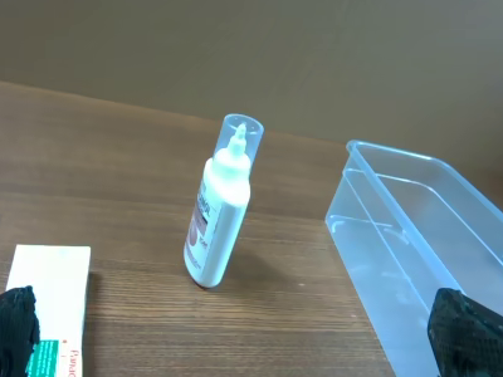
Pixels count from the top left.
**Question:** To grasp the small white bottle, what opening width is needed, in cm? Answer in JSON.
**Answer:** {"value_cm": 3.8}

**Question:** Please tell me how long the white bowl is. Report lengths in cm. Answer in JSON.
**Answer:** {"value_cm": null}

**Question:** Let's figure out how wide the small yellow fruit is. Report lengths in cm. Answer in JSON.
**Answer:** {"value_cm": null}

